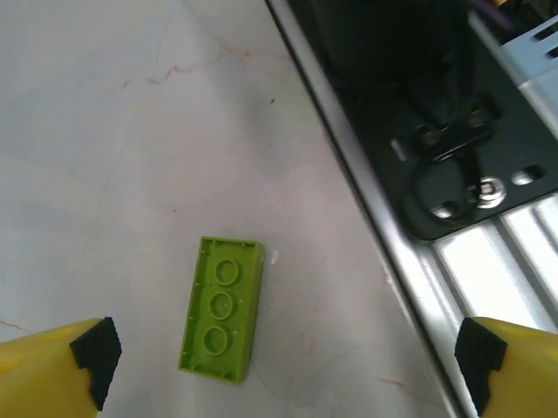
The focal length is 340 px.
**Question:** depth check: the spot at pixel (202, 80) beyond the lime green brick at (222, 309)?
(A) No
(B) Yes
**Answer:** (B) Yes

**Question:** depth check: the metal rail at (391, 252) beyond the table at (105, 131)?
(A) Yes
(B) No
**Answer:** (B) No

**Question:** depth check: the spot at pixel (199, 318) beyond the spot at pixel (155, 272)?
(A) Yes
(B) No
**Answer:** (B) No

**Question:** depth check: the spot at pixel (526, 291) beyond the spot at pixel (329, 164)?
(A) Yes
(B) No
**Answer:** (B) No

**Question:** From where this photo was taken, how far away is the spot at pixel (502, 94)?
(A) 27 cm
(B) 15 cm
**Answer:** (B) 15 cm

**Question:** How far back from the lens is the spot at pixel (315, 406)?
(A) 9 cm
(B) 15 cm
(C) 5 cm
**Answer:** (B) 15 cm

